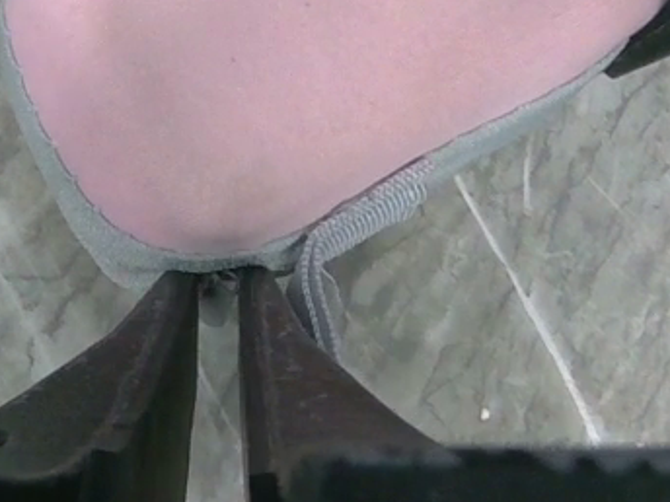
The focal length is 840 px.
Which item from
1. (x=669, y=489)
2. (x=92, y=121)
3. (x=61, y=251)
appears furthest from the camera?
(x=61, y=251)

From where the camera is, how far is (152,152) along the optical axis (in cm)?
12.9

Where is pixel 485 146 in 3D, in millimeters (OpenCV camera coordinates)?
(28, -20, 162)

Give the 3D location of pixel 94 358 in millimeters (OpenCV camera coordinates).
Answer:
(-28, 12, 96)

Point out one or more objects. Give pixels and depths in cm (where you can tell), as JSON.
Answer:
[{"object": "grey hem", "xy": [47, 148]}, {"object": "grey strap", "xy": [343, 240], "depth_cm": 14.8}]

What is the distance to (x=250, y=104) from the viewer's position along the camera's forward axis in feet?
0.433

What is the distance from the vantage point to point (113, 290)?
179 mm

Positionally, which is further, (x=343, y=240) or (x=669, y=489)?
(x=343, y=240)

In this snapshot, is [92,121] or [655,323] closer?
[92,121]

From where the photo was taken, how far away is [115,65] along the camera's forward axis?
0.420 ft

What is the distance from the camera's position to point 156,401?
0.087 meters

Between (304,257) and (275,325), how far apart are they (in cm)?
3.5

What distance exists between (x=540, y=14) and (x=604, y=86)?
83 mm

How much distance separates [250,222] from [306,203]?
0.010m

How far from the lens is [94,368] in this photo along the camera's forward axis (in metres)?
0.093

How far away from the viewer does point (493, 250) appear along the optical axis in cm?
21.1

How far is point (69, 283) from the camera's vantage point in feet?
0.577

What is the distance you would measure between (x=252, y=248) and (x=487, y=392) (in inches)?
3.69
